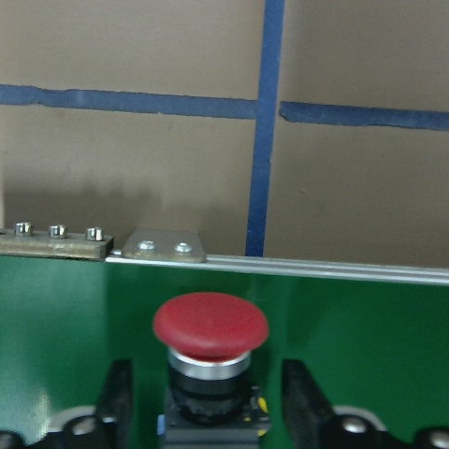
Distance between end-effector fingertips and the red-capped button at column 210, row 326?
Around 25 millimetres, I'd say.
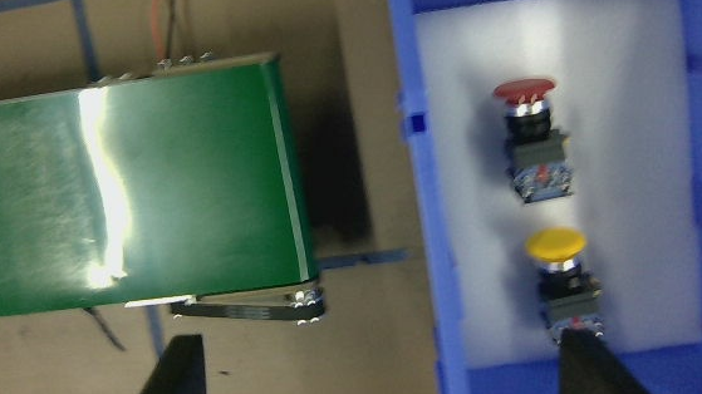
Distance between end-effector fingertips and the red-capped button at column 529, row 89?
Around 249 millimetres, I'd say.
